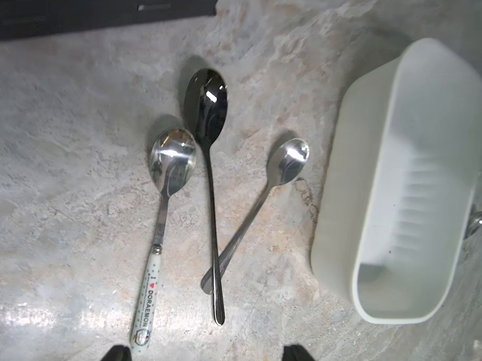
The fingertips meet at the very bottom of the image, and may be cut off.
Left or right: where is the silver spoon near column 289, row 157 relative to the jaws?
Right.
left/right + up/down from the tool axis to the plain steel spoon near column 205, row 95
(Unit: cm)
Left by 0.1cm; up by 7.9cm.
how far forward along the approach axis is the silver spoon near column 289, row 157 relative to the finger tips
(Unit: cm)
16.9cm.
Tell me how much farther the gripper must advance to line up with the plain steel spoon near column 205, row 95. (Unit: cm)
14.2cm.
